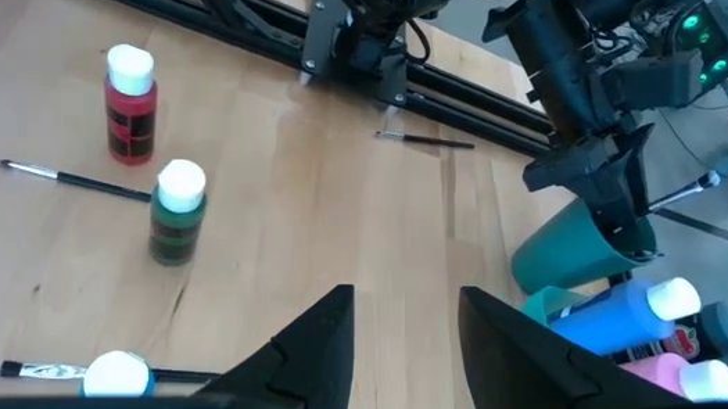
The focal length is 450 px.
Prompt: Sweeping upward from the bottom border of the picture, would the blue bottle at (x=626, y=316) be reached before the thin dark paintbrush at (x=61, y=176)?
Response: yes

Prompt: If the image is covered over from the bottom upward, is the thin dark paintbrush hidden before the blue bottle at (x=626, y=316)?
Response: no

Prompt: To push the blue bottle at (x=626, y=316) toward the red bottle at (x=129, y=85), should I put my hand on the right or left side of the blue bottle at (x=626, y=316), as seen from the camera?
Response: right

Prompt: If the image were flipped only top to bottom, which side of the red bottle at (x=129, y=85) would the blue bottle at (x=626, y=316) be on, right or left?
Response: right

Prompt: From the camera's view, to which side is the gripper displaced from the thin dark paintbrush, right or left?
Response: right

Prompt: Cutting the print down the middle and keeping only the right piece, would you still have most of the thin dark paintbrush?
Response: no

